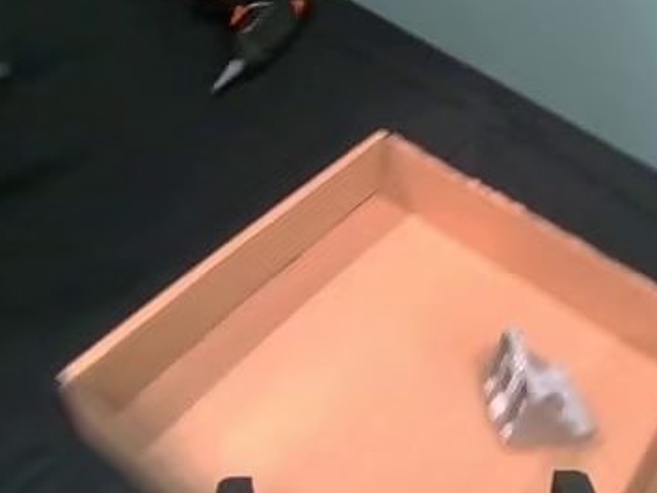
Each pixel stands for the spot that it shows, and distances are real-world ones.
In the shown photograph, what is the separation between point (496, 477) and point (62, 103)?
1.054ft

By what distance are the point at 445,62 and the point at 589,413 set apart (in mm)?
273

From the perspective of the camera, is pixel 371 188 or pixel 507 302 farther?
pixel 371 188

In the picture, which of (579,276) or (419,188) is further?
(419,188)

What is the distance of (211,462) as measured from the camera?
0.294m

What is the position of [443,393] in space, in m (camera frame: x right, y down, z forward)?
(0.051, 0.065, 0.324)

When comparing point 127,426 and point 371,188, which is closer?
point 127,426

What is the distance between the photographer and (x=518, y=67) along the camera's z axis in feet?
2.659

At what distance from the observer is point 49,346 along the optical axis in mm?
325

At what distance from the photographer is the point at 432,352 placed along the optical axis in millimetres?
339

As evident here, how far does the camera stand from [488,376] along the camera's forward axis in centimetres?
32.8

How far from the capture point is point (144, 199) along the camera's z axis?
391mm

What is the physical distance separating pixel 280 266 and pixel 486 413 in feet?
0.394

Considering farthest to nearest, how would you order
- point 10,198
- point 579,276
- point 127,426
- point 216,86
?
point 216,86 → point 10,198 → point 579,276 → point 127,426

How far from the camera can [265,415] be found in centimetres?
30.9

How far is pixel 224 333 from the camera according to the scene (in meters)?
0.335

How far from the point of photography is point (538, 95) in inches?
31.85

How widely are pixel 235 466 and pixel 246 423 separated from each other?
19 mm

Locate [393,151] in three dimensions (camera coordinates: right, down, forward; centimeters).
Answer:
(3.4, -5.0, 38.3)

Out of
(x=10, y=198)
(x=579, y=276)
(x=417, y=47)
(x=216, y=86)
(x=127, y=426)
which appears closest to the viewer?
(x=127, y=426)

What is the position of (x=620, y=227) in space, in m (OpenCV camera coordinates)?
(0.165, -0.011, 0.410)

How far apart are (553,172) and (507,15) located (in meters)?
0.410

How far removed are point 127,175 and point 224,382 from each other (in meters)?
0.144
